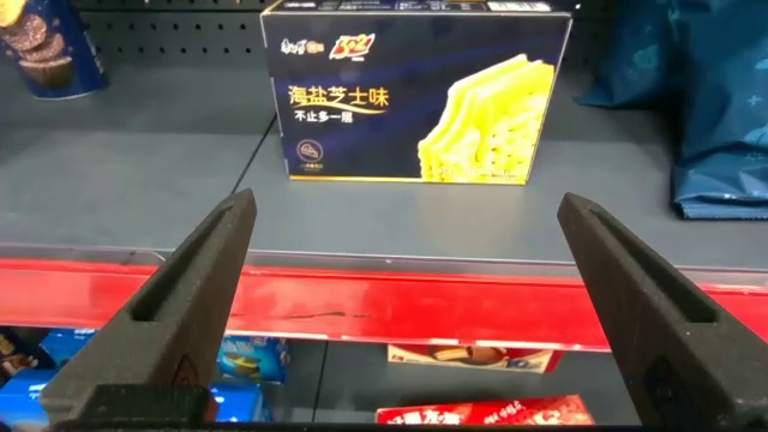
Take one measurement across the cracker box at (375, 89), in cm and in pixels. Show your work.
Actual span ≈ 16.2 cm
Endpoints: (274, 88), (550, 93)
Apparent span = √((550 - 274)² + (93 - 88)²) = 276 px
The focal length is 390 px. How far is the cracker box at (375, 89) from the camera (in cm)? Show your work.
Depth = focal length · actual span / apparent span = 390 · 16.2 / 276 = 22.9 cm
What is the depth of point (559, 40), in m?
0.208
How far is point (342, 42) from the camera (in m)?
0.215
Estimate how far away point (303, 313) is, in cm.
22.1
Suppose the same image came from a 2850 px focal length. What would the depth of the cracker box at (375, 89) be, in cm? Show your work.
Depth = focal length · actual span / apparent span = 2850 · 16.2 / 276 = 167.3 cm
